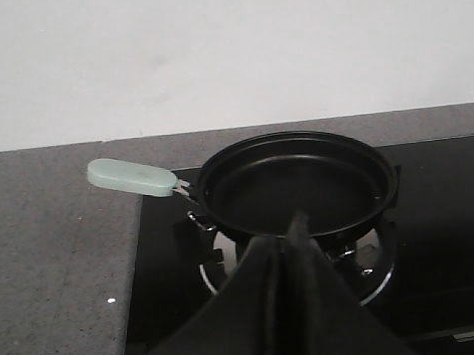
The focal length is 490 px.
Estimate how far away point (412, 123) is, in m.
0.682
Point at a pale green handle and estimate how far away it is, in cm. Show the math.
Location: (108, 173)
Opposite edges: (88, 170), (176, 185)
Size in pixels = √((176 − 88)² + (185 − 170)²) = 89 px
Physical size ≈ 6.4 cm
Depth = focal length × physical size / size in pixels = 490 × 6.4 / 89 = 35.2 cm
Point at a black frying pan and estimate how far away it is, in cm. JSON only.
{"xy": [326, 175], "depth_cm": 45.7}
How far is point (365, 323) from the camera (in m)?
0.079
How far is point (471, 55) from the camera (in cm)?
69.5
